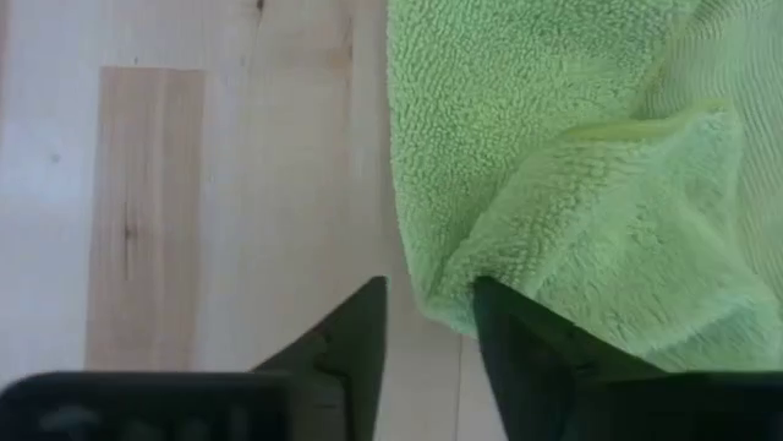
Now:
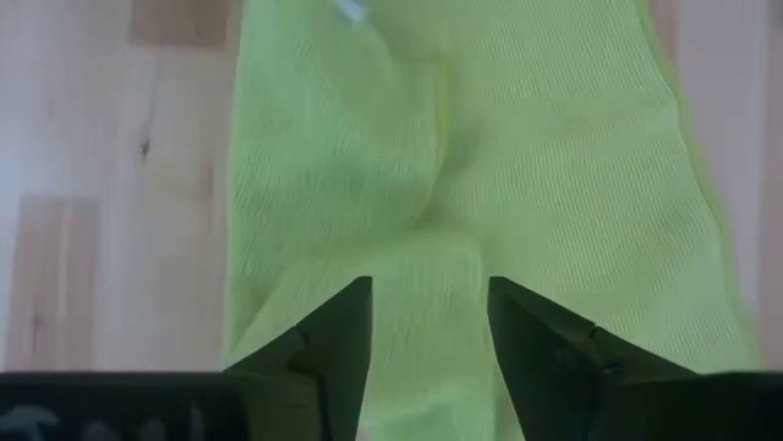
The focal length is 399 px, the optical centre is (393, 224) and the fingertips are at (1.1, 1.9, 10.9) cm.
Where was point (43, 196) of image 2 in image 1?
[129, 67]
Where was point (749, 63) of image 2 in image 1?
out of view
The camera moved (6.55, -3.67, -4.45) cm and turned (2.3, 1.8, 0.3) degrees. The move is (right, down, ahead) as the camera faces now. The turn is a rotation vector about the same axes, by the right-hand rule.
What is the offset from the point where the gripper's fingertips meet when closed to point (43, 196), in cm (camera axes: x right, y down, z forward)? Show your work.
Match in image 1: (129, 67)
Lens distortion: small
Corrected for the turn = (129, 67) rotated by (-2.3, -1.8, -0.3) degrees = (114, 83)
Parallax in y = 83 - 196 = -113 px
Pixels from centre = 83 - 224 = -141 px
Depth = (focal length * move down - pixels from centre * move ahead) / parallax = (399 * (-3.67) - (-141) * (-4.45)) / (-113) = (-1464.33 - 627.45) / (-113) = -2091.78 / (-113) = 18.5 cm
Right of the camera ~ -16.5 cm
Down from the camera ~ -1.3 cm
From the fingertips = (right, down, depth) - fingertips = (-16.5, -1.3, 18.5) - (1.1, 1.9, 10.9) = (-17.6, -3.2, 7.6) cm
Would the fingertips close on that exact spot? no
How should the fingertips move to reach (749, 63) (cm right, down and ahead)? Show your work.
Match in image 1: out of view, so can't triangulate
Depth by eye ~ 19.3 cm
Right of the camera ~ 17.4 cm
Down from the camera ~ -7.9 cm
From the fingertips = (right, down, depth) - fingertips = (17.4, -7.9, 19.3) - (1.1, 1.9, 10.9) = (16.3, -9.8, 8.4) cm
Would the fingertips close on that exact spot? no
